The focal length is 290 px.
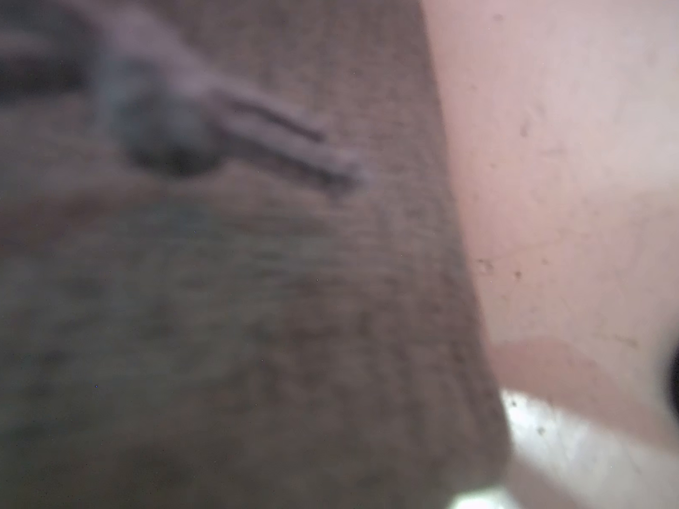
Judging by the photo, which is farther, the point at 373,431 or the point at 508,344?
the point at 508,344

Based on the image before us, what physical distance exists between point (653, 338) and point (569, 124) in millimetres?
48

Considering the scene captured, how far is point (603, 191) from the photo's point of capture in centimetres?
6.4

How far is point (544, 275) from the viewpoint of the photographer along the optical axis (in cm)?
7.4

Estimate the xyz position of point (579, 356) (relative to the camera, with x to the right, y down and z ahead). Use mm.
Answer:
(59, 23, 70)

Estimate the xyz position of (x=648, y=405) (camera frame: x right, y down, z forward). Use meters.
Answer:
(0.067, 0.031, 0.061)

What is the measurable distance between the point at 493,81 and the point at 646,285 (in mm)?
58

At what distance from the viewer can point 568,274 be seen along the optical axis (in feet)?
0.229

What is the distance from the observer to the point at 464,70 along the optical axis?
8.2 cm

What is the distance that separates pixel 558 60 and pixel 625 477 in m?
0.092

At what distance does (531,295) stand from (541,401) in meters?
0.027

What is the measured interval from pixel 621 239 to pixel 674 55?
3.4 cm

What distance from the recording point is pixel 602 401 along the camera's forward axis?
0.067 metres

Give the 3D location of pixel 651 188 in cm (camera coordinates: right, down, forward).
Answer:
(6.4, -1.3, 5.8)

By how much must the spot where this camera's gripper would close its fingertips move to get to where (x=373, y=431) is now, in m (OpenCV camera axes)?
(0.005, -0.017, -0.038)

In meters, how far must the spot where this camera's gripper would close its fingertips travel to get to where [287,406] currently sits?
0.052

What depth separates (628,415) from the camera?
0.064 meters

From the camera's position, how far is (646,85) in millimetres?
57

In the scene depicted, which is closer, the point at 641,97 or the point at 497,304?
the point at 641,97

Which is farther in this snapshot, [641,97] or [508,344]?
[508,344]

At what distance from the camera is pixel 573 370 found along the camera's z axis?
7.1cm

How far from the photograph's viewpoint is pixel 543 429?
0.077m
